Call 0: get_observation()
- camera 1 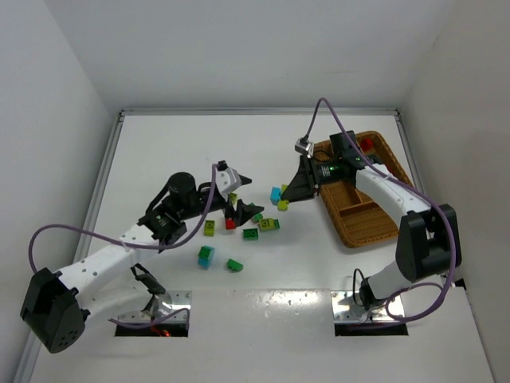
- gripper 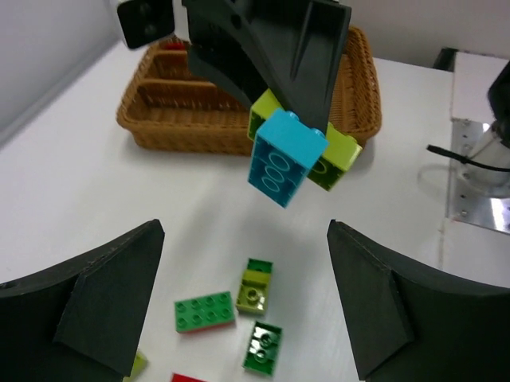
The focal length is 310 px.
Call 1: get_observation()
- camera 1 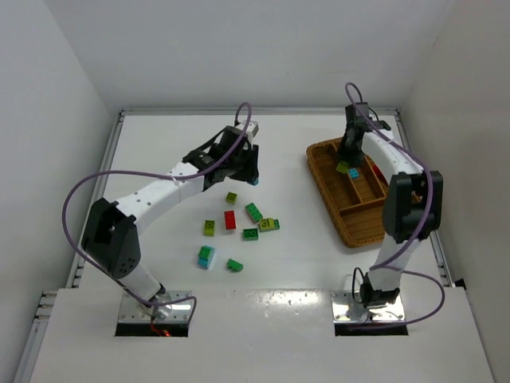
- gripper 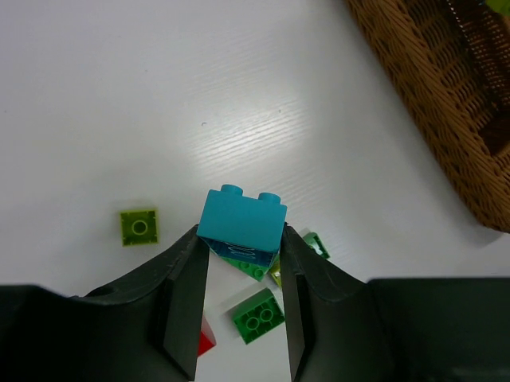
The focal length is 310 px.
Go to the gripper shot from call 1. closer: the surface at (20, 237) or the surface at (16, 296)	The surface at (16, 296).
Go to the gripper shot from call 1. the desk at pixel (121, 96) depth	11.2 inches.
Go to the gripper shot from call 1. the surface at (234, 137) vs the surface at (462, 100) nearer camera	The surface at (234, 137).
